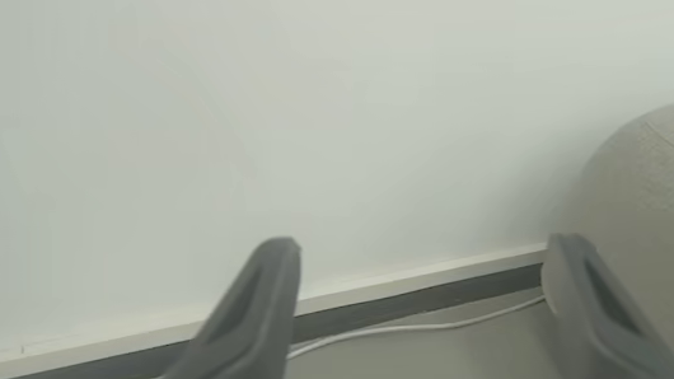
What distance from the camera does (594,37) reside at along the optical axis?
2.109 feet

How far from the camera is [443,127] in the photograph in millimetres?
652

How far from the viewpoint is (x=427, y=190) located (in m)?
0.695

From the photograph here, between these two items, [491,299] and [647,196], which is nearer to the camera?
[647,196]

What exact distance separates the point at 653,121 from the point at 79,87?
0.502 metres

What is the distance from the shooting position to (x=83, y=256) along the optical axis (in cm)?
61.1

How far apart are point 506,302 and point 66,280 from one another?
0.529 metres

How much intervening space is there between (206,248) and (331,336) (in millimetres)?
204

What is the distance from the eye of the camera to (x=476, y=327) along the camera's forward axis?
78.6 centimetres

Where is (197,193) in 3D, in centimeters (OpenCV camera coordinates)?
(-12.6, 0.4, 61.0)

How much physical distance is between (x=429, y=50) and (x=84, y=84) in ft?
0.983

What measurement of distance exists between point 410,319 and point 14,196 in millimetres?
458

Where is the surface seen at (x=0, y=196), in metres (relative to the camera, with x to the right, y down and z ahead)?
(-0.274, 0.006, 0.555)

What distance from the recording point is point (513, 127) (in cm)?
68.1

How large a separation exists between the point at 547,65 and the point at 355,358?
0.403 metres

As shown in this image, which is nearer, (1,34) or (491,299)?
(1,34)

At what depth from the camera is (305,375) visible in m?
0.713

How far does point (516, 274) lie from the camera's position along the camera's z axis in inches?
32.34

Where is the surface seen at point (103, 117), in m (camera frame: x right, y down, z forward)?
(-0.187, -0.059, 0.543)

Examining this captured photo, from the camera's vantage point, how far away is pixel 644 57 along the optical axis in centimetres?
68.0
